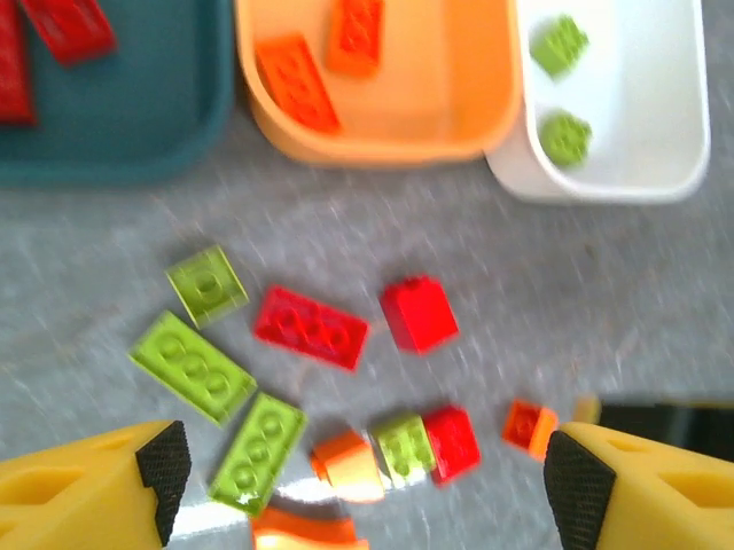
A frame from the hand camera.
Measured across, the green brick at <258, 450> comes to 3.3 cm.
Measured across, the red brick at <311, 327> comes to 3.1 cm.
The depth of the orange brick at <346, 464> is 25.7 cm.
Along the camera's viewing axis, the red brick at <311, 327> is 26.7 cm out.
The segment joining the green brick at <258, 450> and the teal container at <173, 127> has a length of 19.5 cm.
The estimated length of the red brick at <311, 327> is 6.5 cm.
